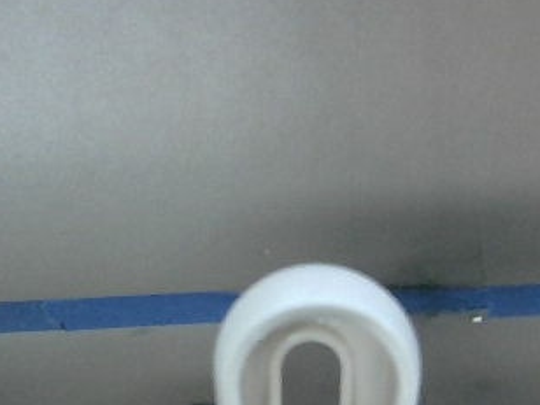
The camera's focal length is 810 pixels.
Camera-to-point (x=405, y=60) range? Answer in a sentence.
The camera is 0.248 m from point (x=405, y=60).
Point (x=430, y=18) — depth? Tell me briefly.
Around 0.248 m.
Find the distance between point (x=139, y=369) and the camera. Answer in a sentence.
Point (x=139, y=369) sits about 0.250 m away.
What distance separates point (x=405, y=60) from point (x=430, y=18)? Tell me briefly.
Close to 0.014 m.
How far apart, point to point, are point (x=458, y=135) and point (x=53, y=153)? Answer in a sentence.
My estimate is 0.123 m.
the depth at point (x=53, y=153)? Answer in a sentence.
The camera is 0.246 m from point (x=53, y=153).
